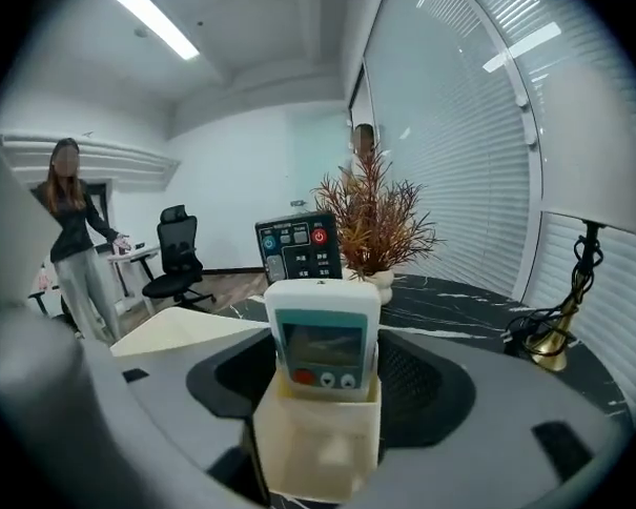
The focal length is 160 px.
If you measured straight from the point at (182,261) to the point at (228,256) with a ruler, what would you get in metres? Number only.
Answer:
0.97
quick q: the point at (459,232) under 1 metre from the cam? True or false?
Answer:
True.
what depth is the point at (241,154) at
(in metres) Number only.
Answer:
1.97
Compute the depth of the point at (304,175) in camera coordinates. (in metres) Number only.
Answer:
2.03
The point at (228,256) — depth in metres? Number only.
Answer:
2.41
